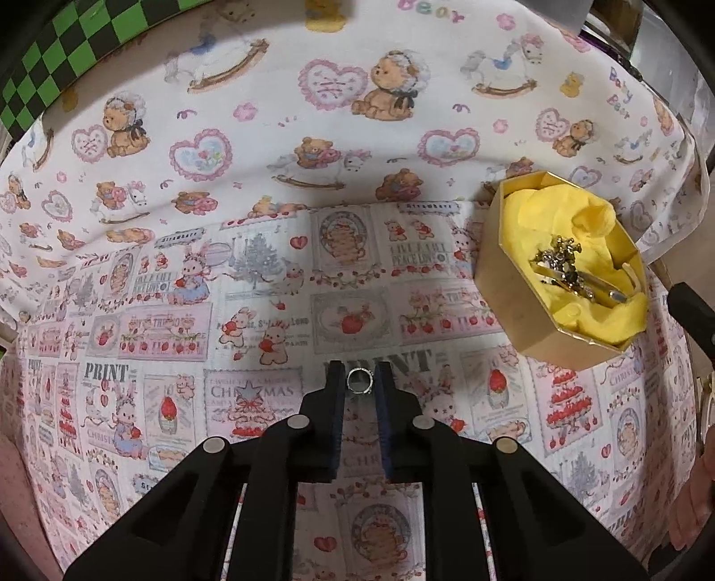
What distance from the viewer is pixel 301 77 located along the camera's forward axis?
0.085m

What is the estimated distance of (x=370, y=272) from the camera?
151 millimetres

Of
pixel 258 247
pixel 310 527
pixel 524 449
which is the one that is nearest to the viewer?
pixel 524 449

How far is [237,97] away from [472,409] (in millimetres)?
181

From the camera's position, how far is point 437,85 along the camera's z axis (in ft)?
0.305

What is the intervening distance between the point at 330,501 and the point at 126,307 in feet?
0.571

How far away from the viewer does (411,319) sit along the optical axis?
5.49 inches

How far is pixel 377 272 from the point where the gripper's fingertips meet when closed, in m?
0.054

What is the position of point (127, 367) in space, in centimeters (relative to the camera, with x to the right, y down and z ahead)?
(-14.0, 4.2, 12.1)

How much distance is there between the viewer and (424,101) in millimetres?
101

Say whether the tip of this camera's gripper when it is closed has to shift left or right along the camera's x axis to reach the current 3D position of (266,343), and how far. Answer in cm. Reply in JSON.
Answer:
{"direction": "left", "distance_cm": 4.6}

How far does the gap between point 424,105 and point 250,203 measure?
11.6cm

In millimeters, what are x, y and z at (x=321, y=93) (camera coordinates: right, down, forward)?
(-15, -89, 94)

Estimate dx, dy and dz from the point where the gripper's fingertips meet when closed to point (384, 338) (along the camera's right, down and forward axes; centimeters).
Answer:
(1.5, -1.5, 0.5)

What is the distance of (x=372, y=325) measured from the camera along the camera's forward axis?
0.456 ft

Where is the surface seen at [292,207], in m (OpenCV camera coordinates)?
(-0.040, -0.058, 0.164)

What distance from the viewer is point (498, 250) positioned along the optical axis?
0.120m

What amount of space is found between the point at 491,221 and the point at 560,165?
83 mm

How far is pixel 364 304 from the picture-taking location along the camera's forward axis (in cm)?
14.3

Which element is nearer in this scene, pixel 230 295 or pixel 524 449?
pixel 524 449

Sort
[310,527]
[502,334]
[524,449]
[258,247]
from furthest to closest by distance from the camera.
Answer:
1. [258,247]
2. [502,334]
3. [310,527]
4. [524,449]

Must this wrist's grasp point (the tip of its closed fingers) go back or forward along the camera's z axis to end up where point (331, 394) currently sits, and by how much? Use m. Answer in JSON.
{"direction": "back", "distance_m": 0.035}

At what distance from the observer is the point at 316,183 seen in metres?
0.148

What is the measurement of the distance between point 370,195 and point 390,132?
0.159 feet

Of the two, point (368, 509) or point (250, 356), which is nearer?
point (368, 509)

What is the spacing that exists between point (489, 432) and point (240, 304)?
148 millimetres

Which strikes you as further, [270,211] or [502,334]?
[270,211]
